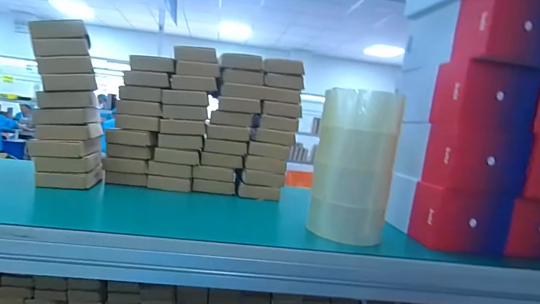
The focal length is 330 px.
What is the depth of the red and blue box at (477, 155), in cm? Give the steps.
Opposite edges: (425, 154), (528, 163)
Real span ≈ 14.8 cm
Span in pixels = √((528 - 425)² + (163 - 154)²) = 103 px
Depth = focal length · real span / span in pixels = 330 · 14.8 / 103 = 47.4 cm
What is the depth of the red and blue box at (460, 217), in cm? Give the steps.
Opposite edges: (410, 213), (508, 230)
Real span ≈ 14.5 cm
Span in pixels = √((508 - 410)² + (230 - 213)²) = 99 px
Depth = focal length · real span / span in pixels = 330 · 14.5 / 99 = 48.3 cm
